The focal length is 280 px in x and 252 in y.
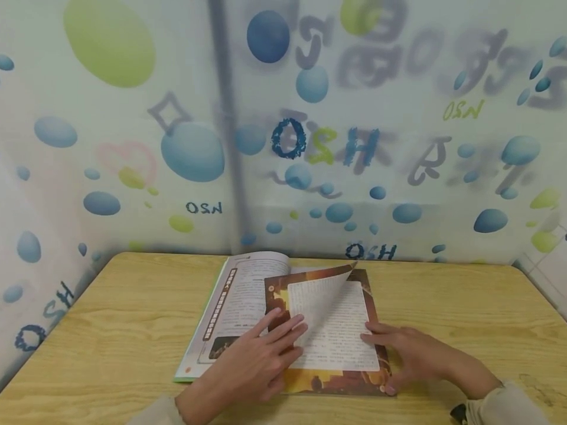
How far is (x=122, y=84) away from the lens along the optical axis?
464 mm

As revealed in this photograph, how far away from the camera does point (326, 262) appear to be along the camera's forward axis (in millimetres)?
697

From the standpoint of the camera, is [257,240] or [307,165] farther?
[257,240]

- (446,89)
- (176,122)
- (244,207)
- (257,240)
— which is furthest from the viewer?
(257,240)

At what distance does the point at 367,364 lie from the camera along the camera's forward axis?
1.539 ft

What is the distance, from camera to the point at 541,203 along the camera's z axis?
0.53 metres

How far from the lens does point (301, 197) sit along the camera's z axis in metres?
0.59

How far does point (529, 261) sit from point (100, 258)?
3.331ft

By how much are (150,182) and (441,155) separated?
578 millimetres

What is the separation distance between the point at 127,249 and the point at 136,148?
0.32m

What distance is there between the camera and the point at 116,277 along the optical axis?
642 mm

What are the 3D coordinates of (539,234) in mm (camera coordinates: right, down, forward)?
(575, 54, 605)

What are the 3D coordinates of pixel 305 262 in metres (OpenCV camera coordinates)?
(0.055, 0.135, 0.682)

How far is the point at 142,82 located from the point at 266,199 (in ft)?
1.04

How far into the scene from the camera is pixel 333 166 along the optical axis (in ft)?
1.75

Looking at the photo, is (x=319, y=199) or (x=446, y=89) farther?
(x=319, y=199)

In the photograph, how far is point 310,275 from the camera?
1.652 ft

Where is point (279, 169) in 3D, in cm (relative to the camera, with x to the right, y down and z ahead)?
(-0.8, -9.8, 56.9)

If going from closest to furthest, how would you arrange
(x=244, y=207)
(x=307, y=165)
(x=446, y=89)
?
(x=446, y=89) < (x=307, y=165) < (x=244, y=207)

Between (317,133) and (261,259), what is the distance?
0.32 meters

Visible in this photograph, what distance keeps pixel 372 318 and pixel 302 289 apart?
0.17m

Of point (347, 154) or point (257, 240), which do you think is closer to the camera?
point (347, 154)

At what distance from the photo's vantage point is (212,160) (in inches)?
21.26
